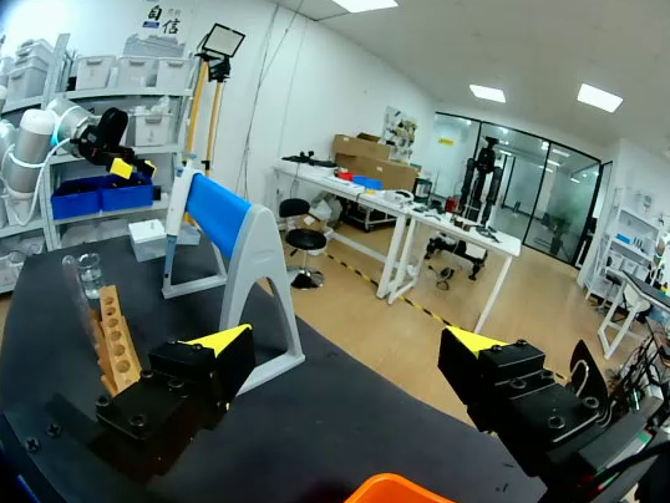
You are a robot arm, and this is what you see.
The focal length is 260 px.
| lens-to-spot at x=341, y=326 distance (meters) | 1.68 |
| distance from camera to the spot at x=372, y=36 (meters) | 2.49 |
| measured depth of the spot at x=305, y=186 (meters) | 3.20 |
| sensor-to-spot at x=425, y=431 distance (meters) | 0.30 |
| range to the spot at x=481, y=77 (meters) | 2.82 |
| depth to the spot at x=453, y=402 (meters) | 1.15 |
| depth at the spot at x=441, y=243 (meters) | 2.98 |
